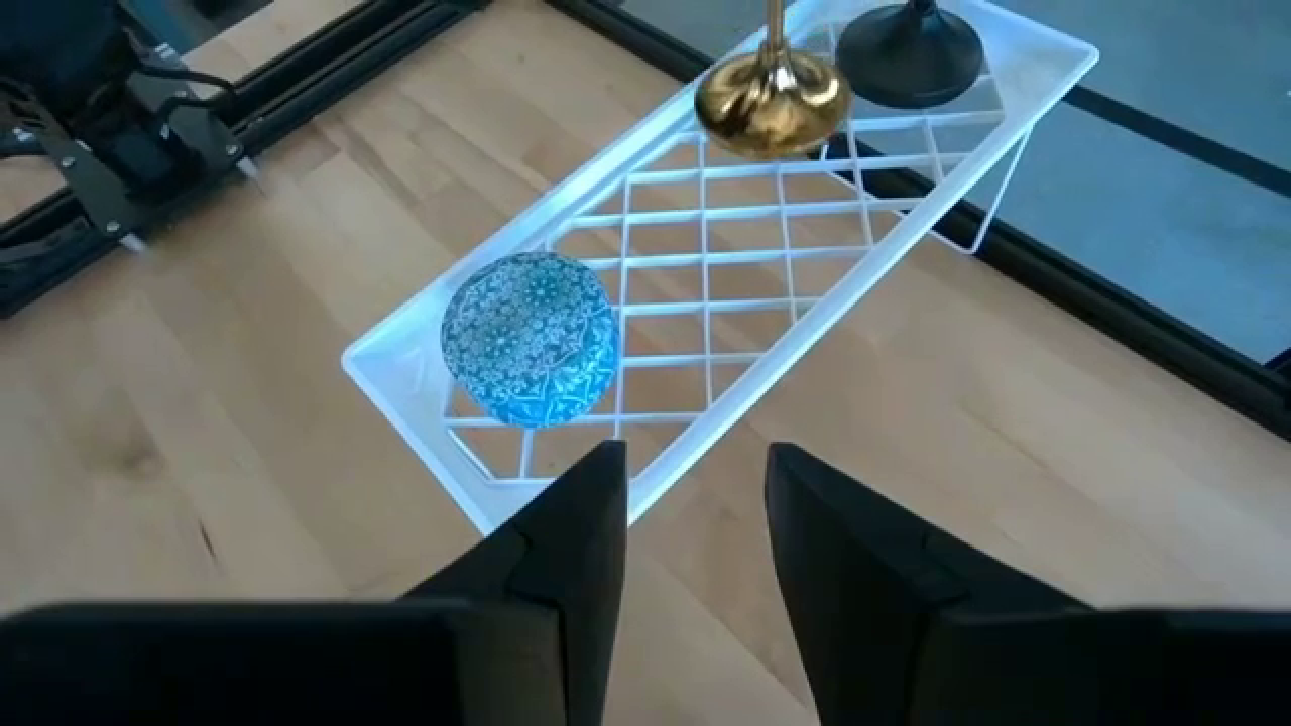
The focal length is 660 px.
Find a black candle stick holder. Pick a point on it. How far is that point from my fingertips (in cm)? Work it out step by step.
Where the fingertips would meet: pixel (706, 472), depth ≈ 10.9 cm
Black candle stick holder: pixel (908, 47), depth ≈ 30.5 cm
Ahead = object depth − fingertip depth = 30.5 − 10.9 = 19.6 cm
Right of the fingertips ≈ 11.4 cm
Down from the fingertips ≈ -16.5 cm
Straight-line distance = √(ahead² + right² + down²) = √(19.6² + 11.4² + (-16.5)²) = 28.0 cm
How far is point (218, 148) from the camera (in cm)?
53.9
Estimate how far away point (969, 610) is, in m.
0.058
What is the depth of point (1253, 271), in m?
1.300
